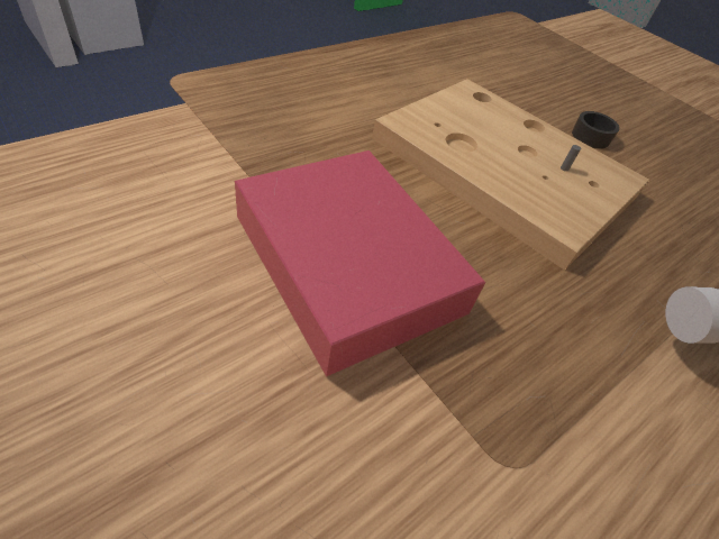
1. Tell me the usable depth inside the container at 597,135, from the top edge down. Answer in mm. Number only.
12
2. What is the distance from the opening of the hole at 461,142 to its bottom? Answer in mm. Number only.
6
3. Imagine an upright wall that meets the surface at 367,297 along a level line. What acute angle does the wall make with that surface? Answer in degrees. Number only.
90
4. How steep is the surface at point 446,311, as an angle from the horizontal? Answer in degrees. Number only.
90
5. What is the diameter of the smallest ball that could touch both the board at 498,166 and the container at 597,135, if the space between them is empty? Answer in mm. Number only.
30
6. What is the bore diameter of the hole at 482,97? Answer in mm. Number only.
16
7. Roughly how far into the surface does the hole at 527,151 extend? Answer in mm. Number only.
4
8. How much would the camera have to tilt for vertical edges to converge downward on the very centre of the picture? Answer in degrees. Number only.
42
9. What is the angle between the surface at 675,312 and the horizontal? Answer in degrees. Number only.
90
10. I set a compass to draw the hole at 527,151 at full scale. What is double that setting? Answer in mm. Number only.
15
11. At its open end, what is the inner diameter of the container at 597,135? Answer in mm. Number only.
28
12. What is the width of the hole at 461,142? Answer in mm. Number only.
25
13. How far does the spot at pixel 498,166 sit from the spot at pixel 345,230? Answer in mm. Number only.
146
